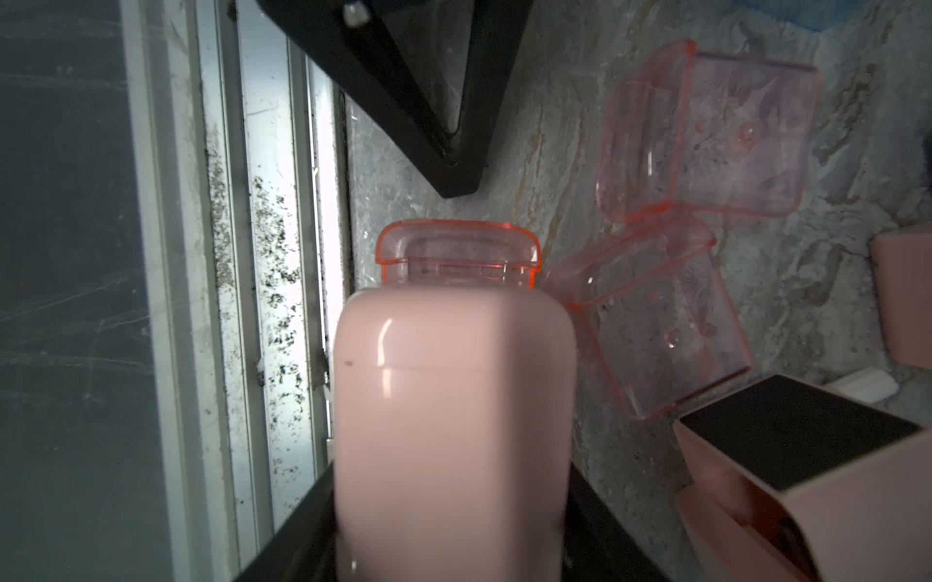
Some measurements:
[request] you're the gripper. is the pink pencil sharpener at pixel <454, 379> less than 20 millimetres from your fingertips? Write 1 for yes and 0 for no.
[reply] 0
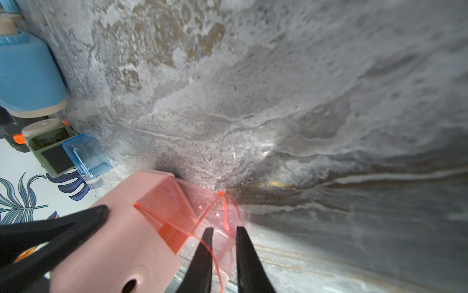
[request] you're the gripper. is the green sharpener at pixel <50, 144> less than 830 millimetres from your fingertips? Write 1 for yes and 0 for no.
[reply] 1
